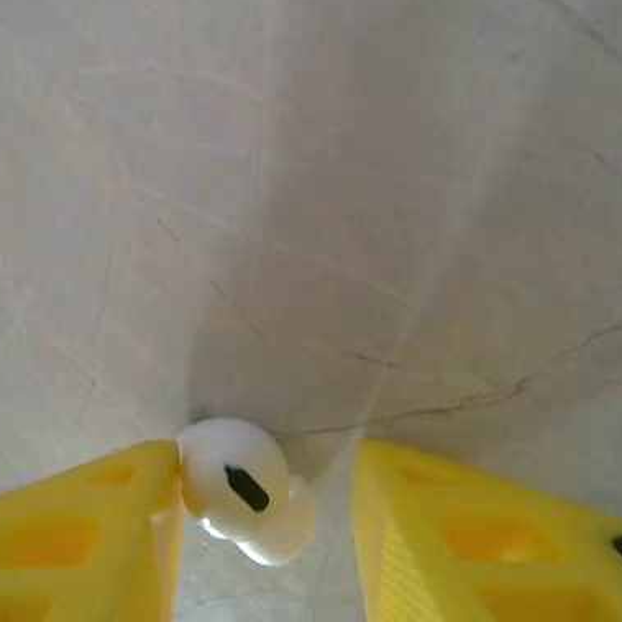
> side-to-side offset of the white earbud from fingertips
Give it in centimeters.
0.3 centimeters to the left
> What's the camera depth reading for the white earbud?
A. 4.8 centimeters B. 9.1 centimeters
B
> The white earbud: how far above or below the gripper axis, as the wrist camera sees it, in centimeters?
0.1 centimeters down
